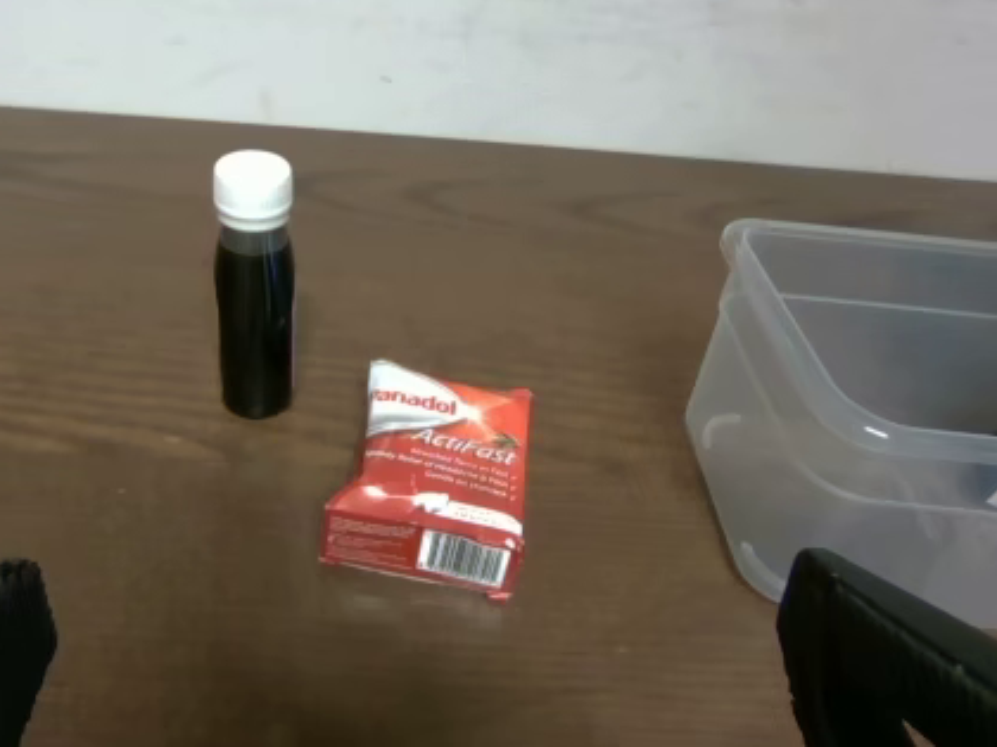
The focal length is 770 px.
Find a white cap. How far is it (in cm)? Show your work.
Position in the image: (252, 174)
Edge pixels: (252, 150), (252, 231)
Size in the image = 231 - 150 = 81 px
True size ≈ 3.1 cm
Distance from the camera = focal length × true size / size in the image = 770 × 3.1 / 81 = 29.5 cm
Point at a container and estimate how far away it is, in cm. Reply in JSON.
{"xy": [891, 333], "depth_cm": 34.6}
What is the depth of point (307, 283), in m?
0.423
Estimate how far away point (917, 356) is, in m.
0.353
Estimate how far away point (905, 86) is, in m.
0.571
